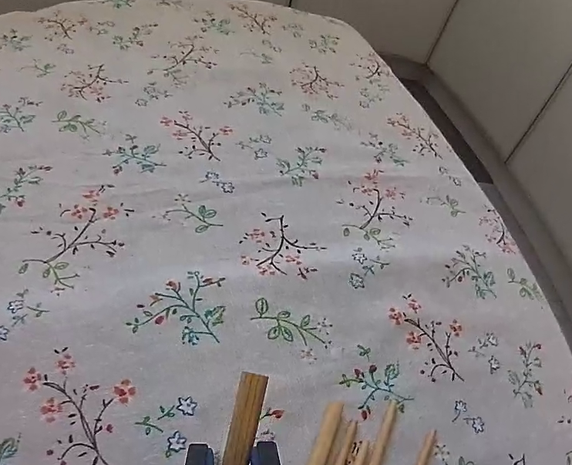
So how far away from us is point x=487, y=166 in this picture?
Roughly 105.6 cm from the viewpoint.
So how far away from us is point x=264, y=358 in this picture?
Roughly 23.6 cm from the viewpoint.
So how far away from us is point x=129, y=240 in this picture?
Roughly 26.7 cm from the viewpoint.
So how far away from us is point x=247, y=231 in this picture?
Roughly 29.5 cm from the viewpoint.
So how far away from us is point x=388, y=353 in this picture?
Roughly 26.1 cm from the viewpoint.
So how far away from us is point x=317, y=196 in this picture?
Roughly 33.3 cm from the viewpoint.
